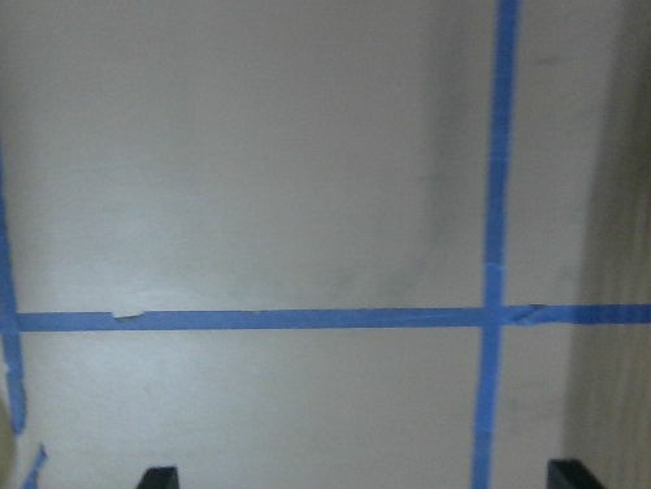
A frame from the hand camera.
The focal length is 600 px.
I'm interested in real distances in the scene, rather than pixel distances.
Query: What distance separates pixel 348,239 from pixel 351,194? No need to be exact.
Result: 22 millimetres
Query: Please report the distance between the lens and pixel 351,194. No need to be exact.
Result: 285 millimetres
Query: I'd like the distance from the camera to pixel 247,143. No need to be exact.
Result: 282 millimetres
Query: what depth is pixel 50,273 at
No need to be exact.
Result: 298 millimetres
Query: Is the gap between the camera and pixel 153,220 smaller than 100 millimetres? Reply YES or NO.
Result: NO
